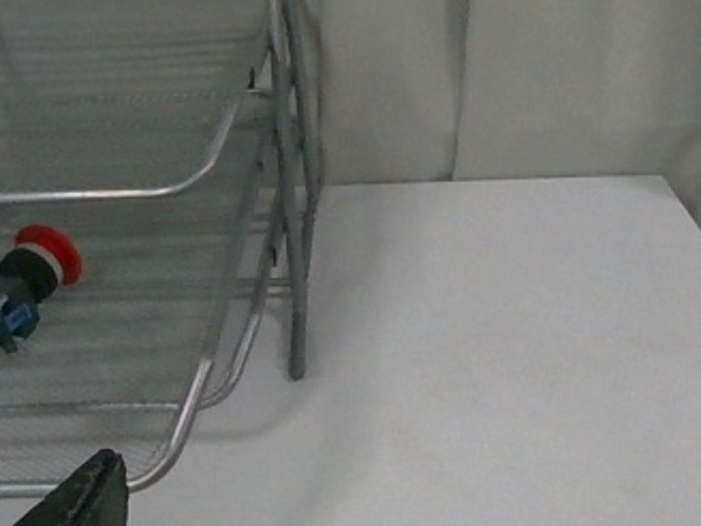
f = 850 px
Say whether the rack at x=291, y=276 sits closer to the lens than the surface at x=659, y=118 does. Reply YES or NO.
YES.

